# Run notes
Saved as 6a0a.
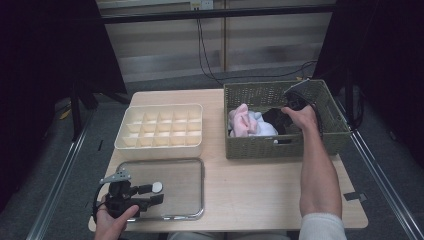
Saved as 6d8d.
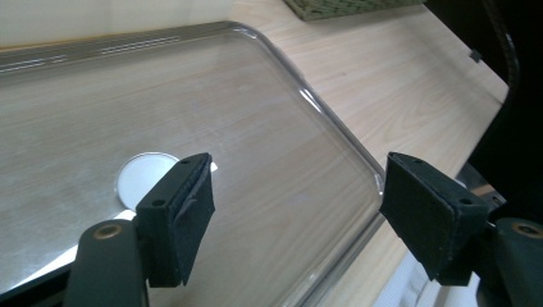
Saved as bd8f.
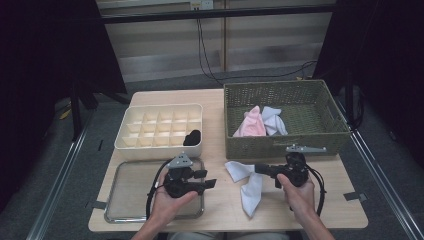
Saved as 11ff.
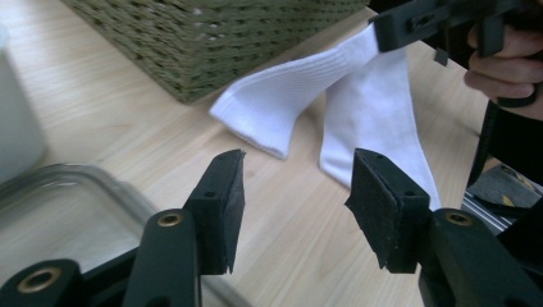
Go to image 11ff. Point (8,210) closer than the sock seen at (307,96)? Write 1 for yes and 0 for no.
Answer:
1
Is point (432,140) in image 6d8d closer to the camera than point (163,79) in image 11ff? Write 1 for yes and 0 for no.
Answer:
0
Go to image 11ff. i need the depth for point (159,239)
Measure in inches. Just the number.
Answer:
2.4
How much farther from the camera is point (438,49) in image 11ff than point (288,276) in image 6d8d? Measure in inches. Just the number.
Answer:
10.7
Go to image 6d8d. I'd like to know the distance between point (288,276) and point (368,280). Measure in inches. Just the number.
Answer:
2.2
